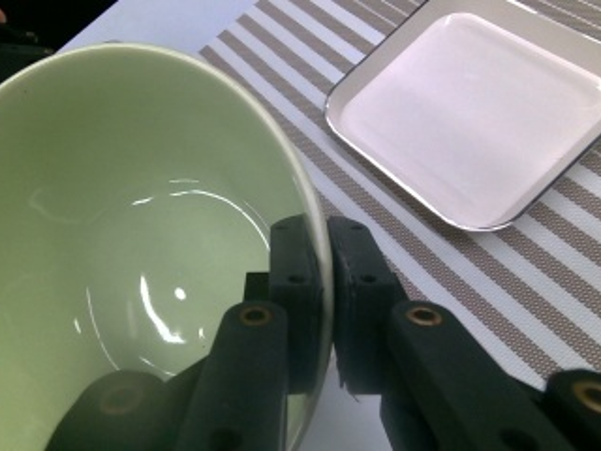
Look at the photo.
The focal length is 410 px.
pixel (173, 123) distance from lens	10.8 centimetres
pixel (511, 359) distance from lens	23.0 centimetres
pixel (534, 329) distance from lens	23.2 centimetres
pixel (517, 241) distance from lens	25.0 centimetres
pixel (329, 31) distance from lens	33.9 centimetres
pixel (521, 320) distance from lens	23.5 centimetres
